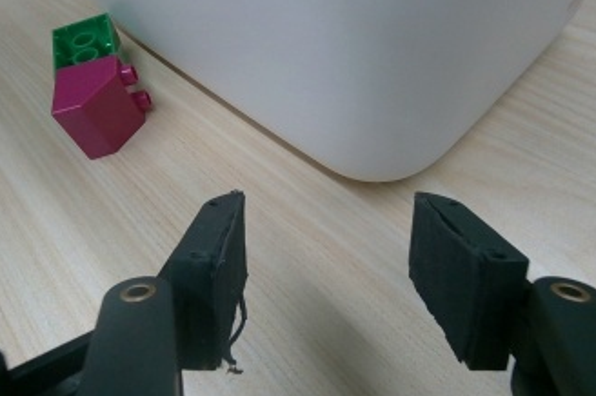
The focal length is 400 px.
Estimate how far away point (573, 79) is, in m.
0.185
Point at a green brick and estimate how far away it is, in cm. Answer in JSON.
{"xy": [86, 40], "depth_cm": 21.5}
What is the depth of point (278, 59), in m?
0.124
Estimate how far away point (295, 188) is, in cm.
16.9
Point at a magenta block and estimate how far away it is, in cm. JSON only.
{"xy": [99, 111], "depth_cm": 17.6}
